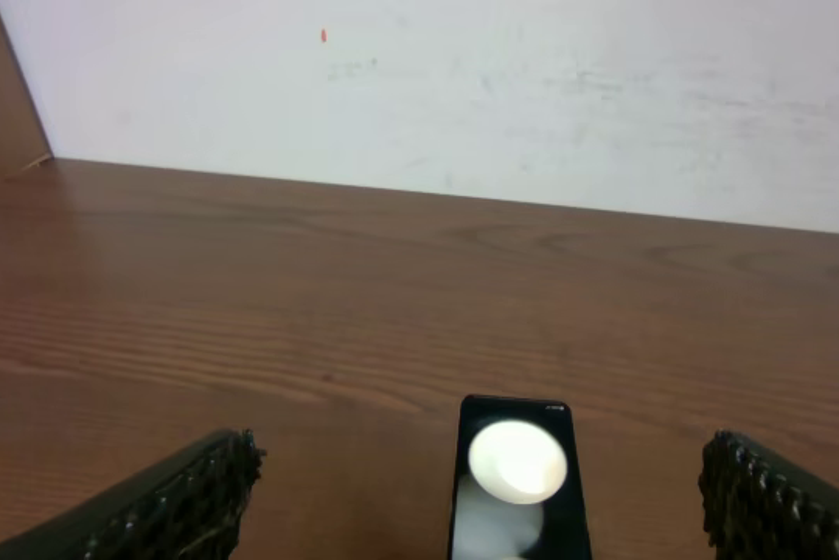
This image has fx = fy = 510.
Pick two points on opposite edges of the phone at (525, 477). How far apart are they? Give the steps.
True size ~ 6.9 cm
Endpoints: (454, 477), (578, 477)
Apparent size = 578 - 454 = 124 px
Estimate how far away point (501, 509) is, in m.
0.26
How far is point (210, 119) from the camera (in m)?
0.59
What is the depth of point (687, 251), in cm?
54.5
